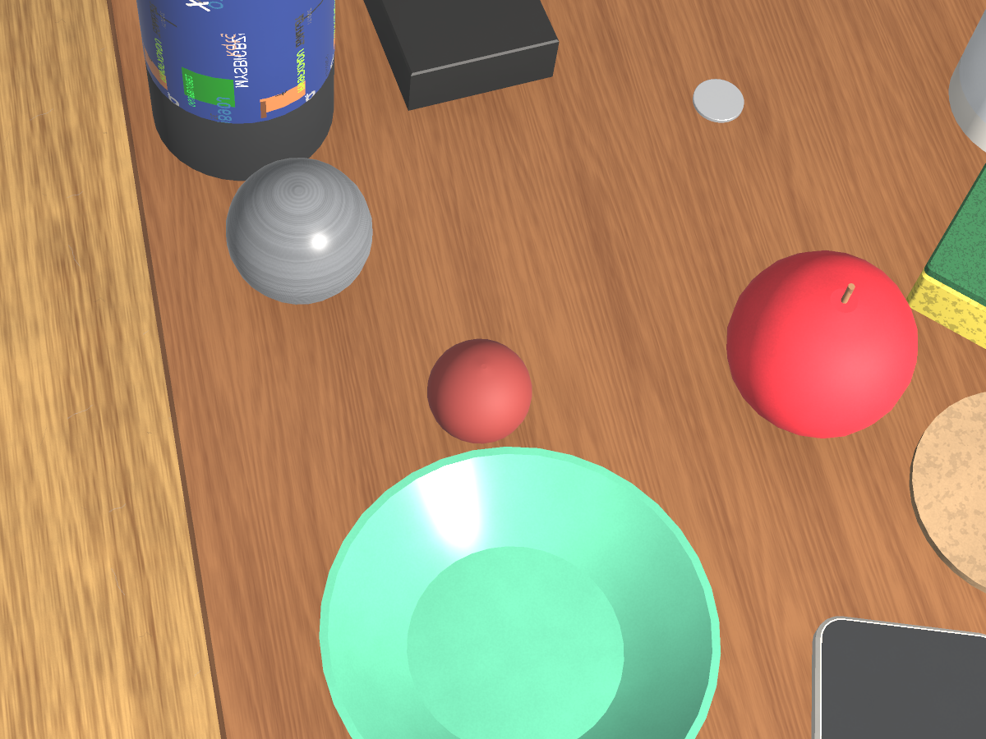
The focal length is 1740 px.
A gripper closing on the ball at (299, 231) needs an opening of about 0.055 metres.
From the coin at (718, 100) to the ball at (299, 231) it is 0.213 metres.
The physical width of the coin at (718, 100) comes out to 0.022 metres.
